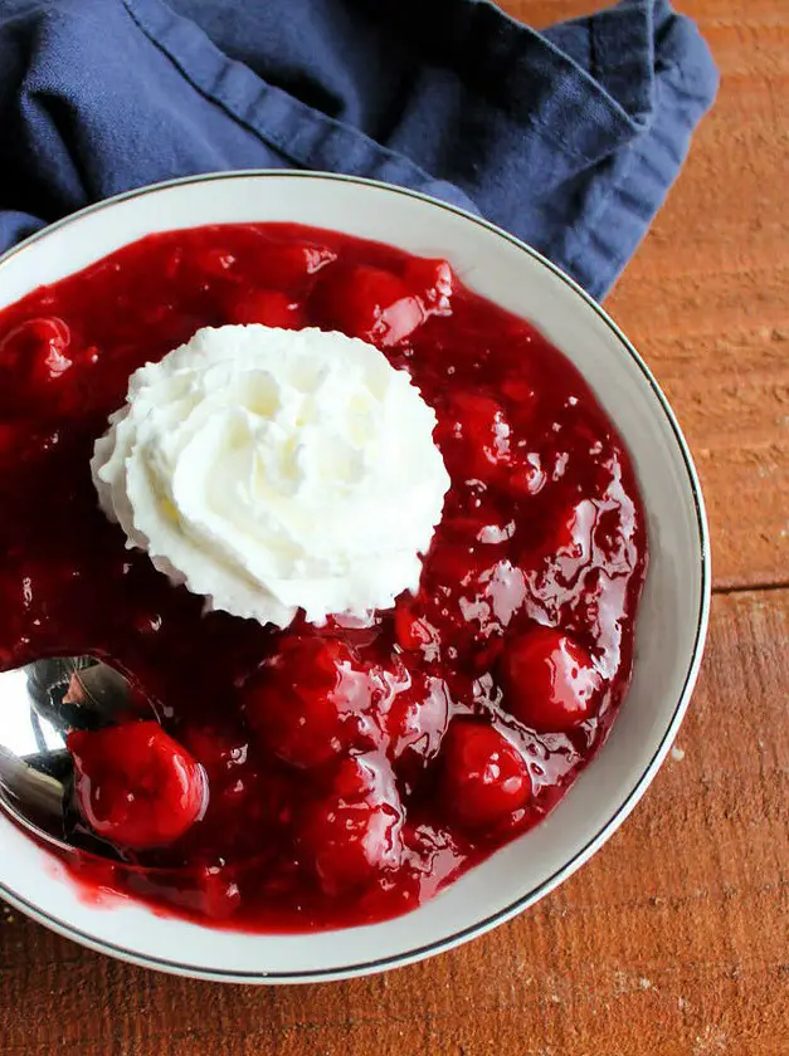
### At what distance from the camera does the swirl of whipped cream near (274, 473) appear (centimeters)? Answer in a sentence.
Relative to the camera, the swirl of whipped cream near (274, 473) sits at a depth of 30.7 centimeters.

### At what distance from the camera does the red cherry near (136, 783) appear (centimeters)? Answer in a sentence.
Relative to the camera, the red cherry near (136, 783) sits at a depth of 29.8 centimeters.

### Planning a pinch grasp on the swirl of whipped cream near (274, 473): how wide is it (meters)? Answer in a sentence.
To grasp the swirl of whipped cream near (274, 473), the gripper must open about 0.058 meters.

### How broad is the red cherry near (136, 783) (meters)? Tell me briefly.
The red cherry near (136, 783) is roughly 0.020 meters across.

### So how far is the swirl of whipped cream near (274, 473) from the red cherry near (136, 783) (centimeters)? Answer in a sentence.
Measured in 3D, the distance from the swirl of whipped cream near (274, 473) to the red cherry near (136, 783) is 5.6 centimeters.

